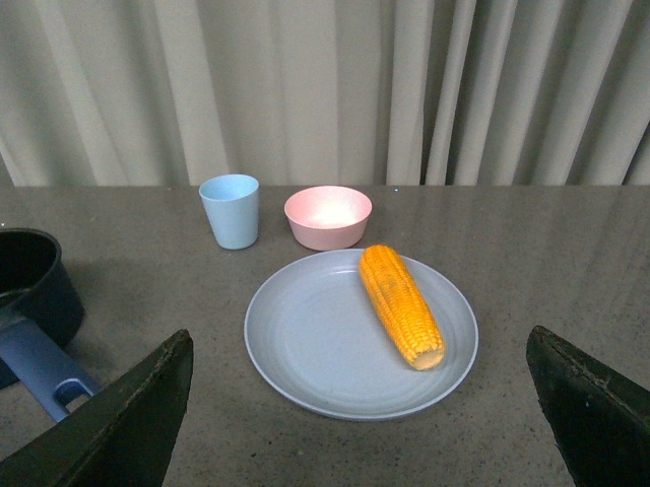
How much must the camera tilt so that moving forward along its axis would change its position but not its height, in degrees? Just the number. 33
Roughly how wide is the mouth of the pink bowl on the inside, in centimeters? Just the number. 10.5
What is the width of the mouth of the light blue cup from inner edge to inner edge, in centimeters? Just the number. 6.9
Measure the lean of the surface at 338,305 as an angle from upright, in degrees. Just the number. 89
